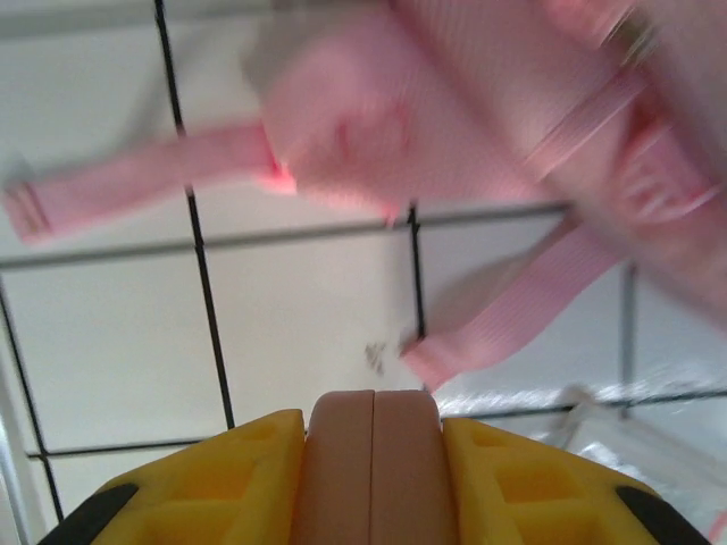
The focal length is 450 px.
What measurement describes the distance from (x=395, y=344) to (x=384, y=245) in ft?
0.16

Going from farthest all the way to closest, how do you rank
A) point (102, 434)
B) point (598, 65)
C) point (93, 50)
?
point (102, 434), point (93, 50), point (598, 65)

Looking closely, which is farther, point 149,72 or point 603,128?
point 149,72

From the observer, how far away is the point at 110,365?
221 mm

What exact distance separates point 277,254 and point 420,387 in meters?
0.10

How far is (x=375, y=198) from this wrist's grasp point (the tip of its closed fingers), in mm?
110

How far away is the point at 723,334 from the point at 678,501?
91 millimetres

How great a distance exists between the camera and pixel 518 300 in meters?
0.21

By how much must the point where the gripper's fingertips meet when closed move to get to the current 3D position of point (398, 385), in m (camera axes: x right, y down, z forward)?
(0.017, 0.021, 0.129)

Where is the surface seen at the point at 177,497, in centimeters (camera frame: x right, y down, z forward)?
(-2.5, 3.0, 6.0)

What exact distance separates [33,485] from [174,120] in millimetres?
204

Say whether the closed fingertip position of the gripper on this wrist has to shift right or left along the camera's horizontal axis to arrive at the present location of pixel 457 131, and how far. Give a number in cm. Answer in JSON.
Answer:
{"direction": "right", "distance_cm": 3.5}

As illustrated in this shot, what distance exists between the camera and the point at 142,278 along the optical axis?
212mm

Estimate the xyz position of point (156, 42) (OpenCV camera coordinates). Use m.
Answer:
(-0.088, -0.100, 0.191)

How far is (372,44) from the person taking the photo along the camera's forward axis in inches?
6.35

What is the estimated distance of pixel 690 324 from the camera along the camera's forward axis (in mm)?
216

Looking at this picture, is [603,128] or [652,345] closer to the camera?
[603,128]

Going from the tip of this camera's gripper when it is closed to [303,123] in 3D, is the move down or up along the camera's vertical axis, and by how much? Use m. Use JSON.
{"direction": "up", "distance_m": 0.090}

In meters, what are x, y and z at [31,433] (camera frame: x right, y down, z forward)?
(-0.170, 0.081, 0.229)

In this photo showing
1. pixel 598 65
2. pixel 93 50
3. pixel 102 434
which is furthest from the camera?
pixel 102 434

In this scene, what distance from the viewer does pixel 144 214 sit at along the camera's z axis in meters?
0.21

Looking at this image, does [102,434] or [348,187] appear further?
[102,434]

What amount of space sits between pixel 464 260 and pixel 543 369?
0.07m

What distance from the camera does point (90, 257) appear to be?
0.689 feet

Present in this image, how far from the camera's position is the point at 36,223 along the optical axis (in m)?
0.20

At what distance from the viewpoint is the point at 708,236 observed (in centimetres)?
16.1

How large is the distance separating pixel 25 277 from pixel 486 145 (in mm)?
218
